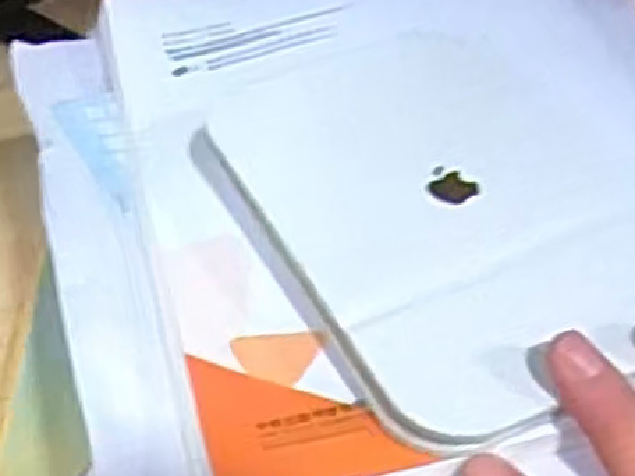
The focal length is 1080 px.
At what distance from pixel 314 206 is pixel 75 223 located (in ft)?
0.289

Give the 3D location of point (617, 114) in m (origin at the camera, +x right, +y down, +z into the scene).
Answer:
(0.102, -0.042, 0.368)

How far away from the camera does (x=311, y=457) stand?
27.4cm

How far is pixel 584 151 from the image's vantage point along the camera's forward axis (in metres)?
0.344

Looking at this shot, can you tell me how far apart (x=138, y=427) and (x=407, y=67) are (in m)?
0.161

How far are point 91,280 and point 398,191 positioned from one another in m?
0.100

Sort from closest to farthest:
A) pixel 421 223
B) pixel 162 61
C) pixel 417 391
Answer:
pixel 417 391, pixel 421 223, pixel 162 61

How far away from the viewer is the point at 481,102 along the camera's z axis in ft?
1.181

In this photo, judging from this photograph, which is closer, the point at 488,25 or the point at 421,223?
the point at 421,223

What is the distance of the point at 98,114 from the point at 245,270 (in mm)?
119

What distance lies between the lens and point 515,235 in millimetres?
312

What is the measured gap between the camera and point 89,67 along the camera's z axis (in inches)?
17.21

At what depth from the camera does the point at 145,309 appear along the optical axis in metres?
0.329

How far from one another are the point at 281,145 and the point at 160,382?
0.087 meters

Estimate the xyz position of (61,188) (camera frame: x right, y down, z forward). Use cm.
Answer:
(-8.9, -1.7, 37.4)

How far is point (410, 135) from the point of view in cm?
34.7

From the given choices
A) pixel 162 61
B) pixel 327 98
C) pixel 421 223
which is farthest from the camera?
pixel 162 61

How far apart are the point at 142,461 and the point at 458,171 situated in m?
0.128

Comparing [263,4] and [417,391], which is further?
[263,4]

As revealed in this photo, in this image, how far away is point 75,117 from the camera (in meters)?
0.406

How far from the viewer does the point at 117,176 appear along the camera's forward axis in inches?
15.04

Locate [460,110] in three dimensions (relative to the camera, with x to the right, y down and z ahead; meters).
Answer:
(0.047, -0.042, 0.356)
